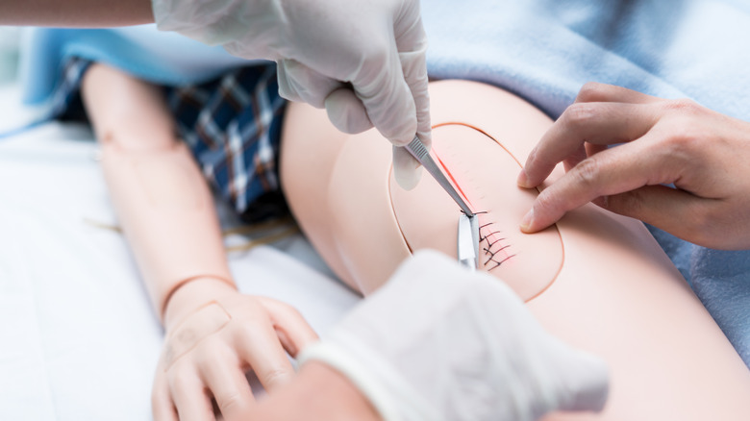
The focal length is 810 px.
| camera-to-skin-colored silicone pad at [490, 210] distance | 47.9 cm |
